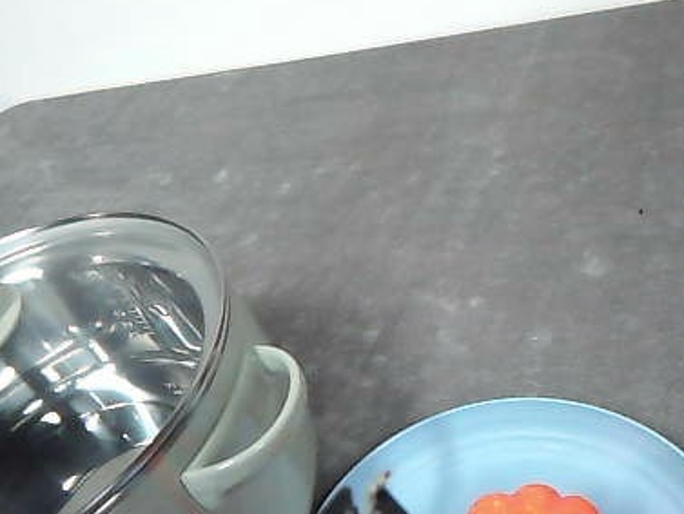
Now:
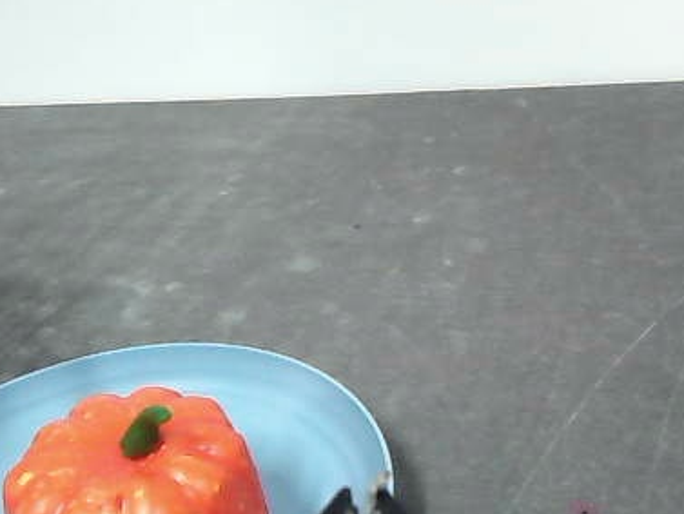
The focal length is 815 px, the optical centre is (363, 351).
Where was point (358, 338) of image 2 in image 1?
[670, 363]
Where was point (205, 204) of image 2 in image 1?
[480, 190]
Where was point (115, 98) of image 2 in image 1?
[353, 46]
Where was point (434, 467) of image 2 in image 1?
out of view
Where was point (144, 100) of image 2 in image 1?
[381, 44]
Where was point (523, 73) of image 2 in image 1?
out of view
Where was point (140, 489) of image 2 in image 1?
out of view
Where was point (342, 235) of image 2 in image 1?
[626, 224]
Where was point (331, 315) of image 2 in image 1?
[636, 333]
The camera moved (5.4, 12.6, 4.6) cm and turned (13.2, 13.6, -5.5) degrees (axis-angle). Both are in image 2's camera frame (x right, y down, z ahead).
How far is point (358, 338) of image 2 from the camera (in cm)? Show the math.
Same point in image 1: (670, 363)
Lens distortion: small
With the camera's turn undone = (670, 363) rotated by (-13.2, -13.6, 5.5) degrees = (458, 569)
Shift in y = 569 − 338 = 231 px
Pixels from centre = 569 − 351 = 218 px
Depth = (focal length × move down − pixels from centre × move ahead) / shift = (815 × 12.6 − 218 × 4.6) / 231 = (10269 − 1002.8) / 231 = 9266.2 / 231 = 40.1 cm
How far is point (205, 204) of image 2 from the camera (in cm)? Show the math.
Same point in image 1: (480, 190)
Lens distortion: small
With the camera's turn undone = (480, 190) rotated by (-13.2, -13.6, 5.5) degrees = (290, 383)
Shift in y = 383 − 204 = 179 px
Pixels from centre = 383 − 351 = 32 px
Depth = (focal length × move down − pixels from centre × move ahead) / shift = (815 × 12.6 − 32 × 4.6) / 179 = (10269 − 147.2) / 179 = 10121.8 / 179 = 56.5 cm
